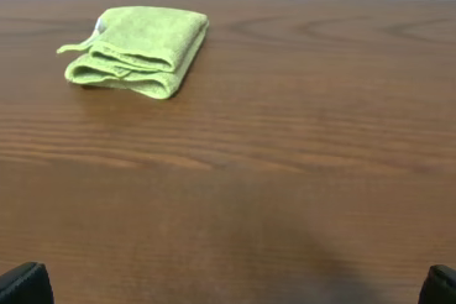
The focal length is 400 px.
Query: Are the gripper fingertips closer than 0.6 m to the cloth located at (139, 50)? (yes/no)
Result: yes
